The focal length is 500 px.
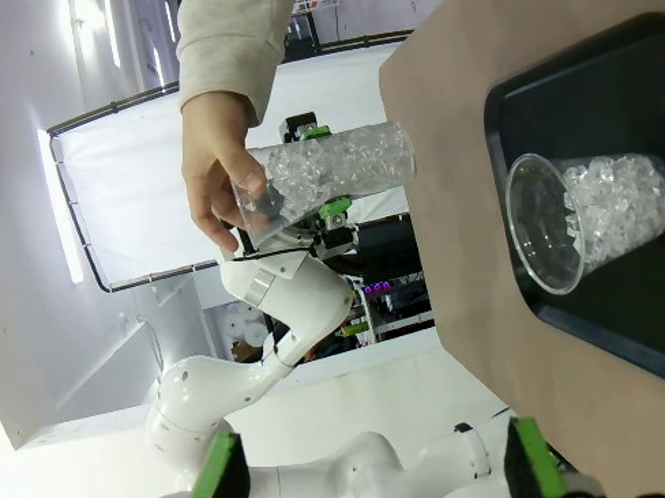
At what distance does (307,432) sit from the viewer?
145.2 centimetres

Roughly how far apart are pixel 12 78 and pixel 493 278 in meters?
3.176

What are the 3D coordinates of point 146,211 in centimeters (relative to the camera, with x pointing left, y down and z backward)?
(99.9, -21.2, -254.9)

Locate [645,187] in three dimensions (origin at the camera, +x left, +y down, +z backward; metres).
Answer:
(-0.205, -0.044, -0.281)

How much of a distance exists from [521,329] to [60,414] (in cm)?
248.9

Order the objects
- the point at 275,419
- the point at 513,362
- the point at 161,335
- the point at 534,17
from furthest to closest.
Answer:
the point at 161,335
the point at 275,419
the point at 513,362
the point at 534,17

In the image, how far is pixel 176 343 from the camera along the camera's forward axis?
4292mm

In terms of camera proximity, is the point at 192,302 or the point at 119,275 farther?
the point at 192,302

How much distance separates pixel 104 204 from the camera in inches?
99.41

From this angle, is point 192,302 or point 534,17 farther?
point 192,302

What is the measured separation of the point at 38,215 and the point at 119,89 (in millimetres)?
2145

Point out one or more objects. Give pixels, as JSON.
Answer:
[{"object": "held cup", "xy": [331, 169]}]

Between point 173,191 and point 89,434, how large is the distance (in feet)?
4.650

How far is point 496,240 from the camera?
2.479 ft

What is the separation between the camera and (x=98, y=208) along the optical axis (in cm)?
252.6

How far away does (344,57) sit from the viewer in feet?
8.149

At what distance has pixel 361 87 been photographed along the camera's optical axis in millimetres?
2520

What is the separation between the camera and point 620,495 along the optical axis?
47.9cm
